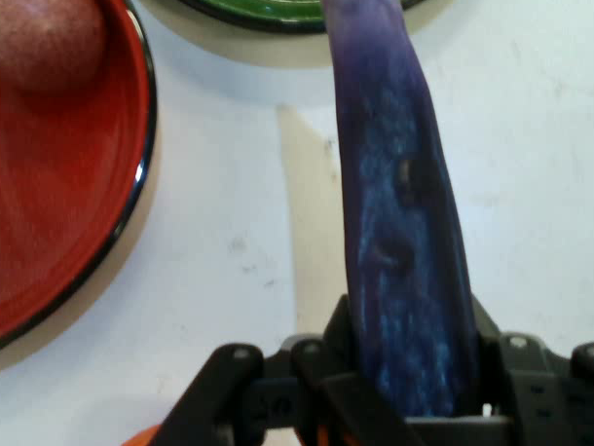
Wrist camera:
**Along the viewing direction, how far away is the eggplant at column 404, row 252?
(A) 28.6 centimeters
(B) 15.5 centimeters
(C) 97.7 centimeters
(D) 52.9 centimeters**
B

**Along the viewing direction, how far away is the red plate at column 74, row 212?
(A) 30.5 centimeters
(B) 49.9 centimeters**
A

**Along the viewing direction, how far away is the reddish fruit at column 44, row 38?
(A) 11.2 centimeters
(B) 43.2 centimeters
(C) 17.6 centimeters
(D) 27.6 centimeters**
D

**Along the viewing direction, how far away is the surface at column 21, row 368?
(A) 29.3 centimeters
(B) 14.1 centimeters
(C) 3.3 centimeters
(D) 6.8 centimeters**
A

**Along the viewing direction, how far away is the surface at column 4, row 58?
(A) 59.4 centimeters
(B) 27.9 centimeters**
B

**Along the viewing direction, how far away is the surface at column 447, row 44?
(A) 32.5 centimeters
(B) 14.9 centimeters**
A

**Distance of the surface at column 24, row 39 from the lens?
(A) 6.9 centimeters
(B) 13.8 centimeters
(C) 27.4 centimeters**
C

